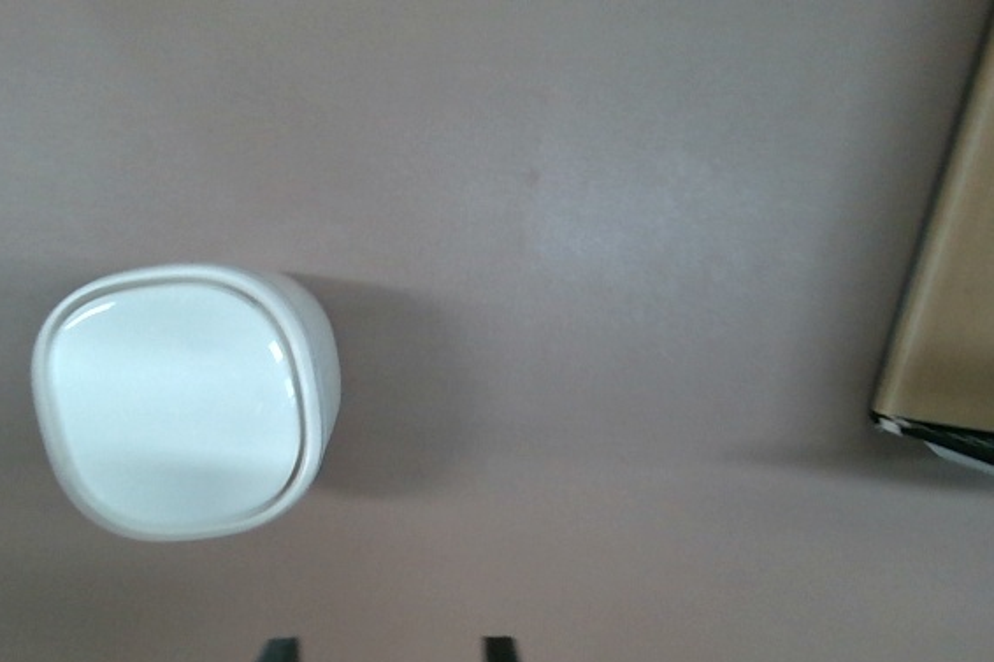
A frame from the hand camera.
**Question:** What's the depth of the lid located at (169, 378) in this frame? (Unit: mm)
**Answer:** Around 322 millimeters.

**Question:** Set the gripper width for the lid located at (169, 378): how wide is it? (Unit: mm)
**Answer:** Just about 132 millimeters.

